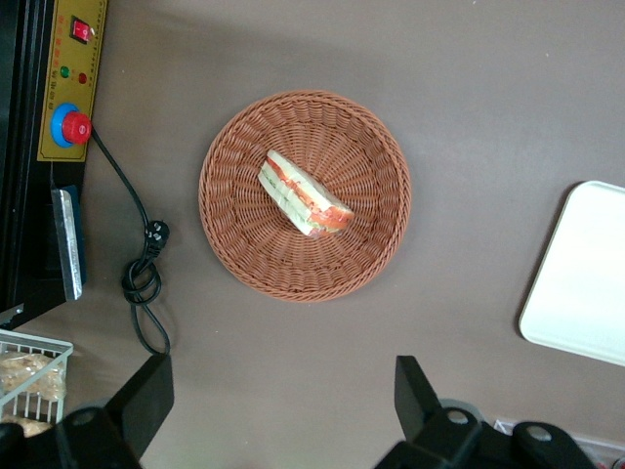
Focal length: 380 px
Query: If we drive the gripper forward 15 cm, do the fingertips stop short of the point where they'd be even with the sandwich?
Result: Yes
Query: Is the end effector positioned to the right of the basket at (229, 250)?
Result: Yes
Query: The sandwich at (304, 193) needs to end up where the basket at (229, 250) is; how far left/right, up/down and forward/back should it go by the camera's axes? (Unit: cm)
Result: 11.0 left, 7.2 down, 8.3 forward
